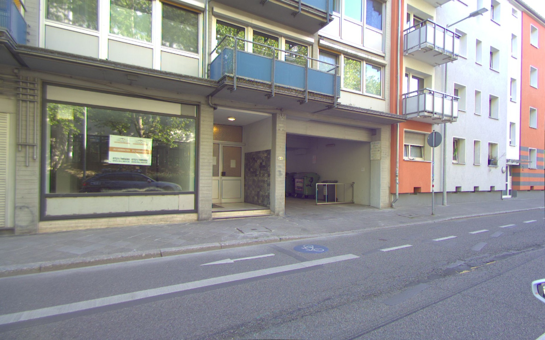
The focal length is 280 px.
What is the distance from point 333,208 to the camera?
35.9 ft

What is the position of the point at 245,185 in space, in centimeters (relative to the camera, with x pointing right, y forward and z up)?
(-119, 1141, -53)

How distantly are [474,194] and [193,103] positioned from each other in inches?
651

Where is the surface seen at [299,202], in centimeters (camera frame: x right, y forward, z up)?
(111, 1269, -131)

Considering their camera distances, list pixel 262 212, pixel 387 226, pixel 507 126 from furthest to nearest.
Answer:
pixel 507 126, pixel 262 212, pixel 387 226

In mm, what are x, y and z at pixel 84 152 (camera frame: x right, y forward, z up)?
(-12008, 17648, 1216)

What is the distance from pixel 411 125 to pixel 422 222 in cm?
549

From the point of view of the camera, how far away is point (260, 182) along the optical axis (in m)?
10.2

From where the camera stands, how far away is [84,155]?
17.7m

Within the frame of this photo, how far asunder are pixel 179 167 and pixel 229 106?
109 inches

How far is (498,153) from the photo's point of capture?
17282mm

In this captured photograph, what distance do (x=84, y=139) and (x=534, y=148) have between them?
99.4 ft

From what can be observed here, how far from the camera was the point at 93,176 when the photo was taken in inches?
733

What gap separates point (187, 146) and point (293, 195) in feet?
27.9

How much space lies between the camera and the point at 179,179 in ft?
32.0

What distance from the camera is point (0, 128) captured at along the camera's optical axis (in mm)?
6053

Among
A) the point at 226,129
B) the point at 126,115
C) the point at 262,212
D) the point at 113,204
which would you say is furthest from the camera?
the point at 226,129

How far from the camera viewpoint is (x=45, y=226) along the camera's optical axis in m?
6.47

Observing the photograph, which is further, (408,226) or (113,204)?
(408,226)

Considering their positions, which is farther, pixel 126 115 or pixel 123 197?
pixel 126 115

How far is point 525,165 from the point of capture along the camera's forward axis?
19.4 m

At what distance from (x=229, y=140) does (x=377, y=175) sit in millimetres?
6498
